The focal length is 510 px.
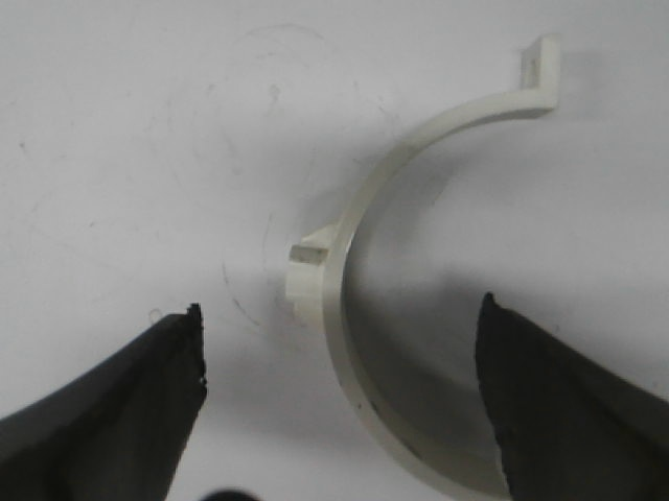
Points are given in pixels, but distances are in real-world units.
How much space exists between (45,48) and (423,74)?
0.433 feet

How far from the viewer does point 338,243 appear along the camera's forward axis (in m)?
0.169

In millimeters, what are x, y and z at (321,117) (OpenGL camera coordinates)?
(-5, 37, -173)

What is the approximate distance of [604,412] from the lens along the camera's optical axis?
7.3 cm

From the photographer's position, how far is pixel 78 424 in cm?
7.1

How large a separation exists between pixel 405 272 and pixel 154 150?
0.315 ft

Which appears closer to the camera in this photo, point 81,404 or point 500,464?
point 81,404

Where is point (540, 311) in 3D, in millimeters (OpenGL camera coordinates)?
(67, -28, -169)

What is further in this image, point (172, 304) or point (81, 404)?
point (172, 304)

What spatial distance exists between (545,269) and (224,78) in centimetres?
12.5

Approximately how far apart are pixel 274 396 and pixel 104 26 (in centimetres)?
14.1

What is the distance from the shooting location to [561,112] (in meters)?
0.167

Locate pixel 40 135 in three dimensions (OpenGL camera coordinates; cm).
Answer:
(-10.4, 3.2, -18.2)

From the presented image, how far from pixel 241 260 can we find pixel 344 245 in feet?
0.120

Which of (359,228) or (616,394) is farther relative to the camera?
(359,228)

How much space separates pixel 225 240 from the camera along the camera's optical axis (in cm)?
17.7

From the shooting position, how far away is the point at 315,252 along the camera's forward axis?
16.9 cm

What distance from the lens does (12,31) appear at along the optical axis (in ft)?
0.598

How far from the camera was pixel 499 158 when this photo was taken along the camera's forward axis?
169 millimetres

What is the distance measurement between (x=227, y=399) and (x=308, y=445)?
0.032m

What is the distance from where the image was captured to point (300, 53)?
17.4cm
